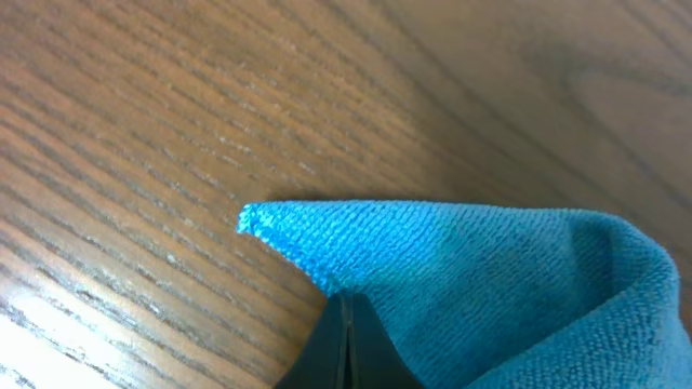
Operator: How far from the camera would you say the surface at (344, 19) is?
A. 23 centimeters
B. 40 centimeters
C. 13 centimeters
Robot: C.
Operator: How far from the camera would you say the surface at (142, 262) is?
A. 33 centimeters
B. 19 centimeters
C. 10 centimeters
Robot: C.
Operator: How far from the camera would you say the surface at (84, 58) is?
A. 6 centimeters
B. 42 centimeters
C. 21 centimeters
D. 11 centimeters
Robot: D.
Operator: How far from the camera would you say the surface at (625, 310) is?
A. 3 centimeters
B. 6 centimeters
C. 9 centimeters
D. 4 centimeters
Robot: C.
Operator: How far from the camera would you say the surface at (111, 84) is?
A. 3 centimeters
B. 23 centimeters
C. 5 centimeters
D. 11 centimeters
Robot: D.
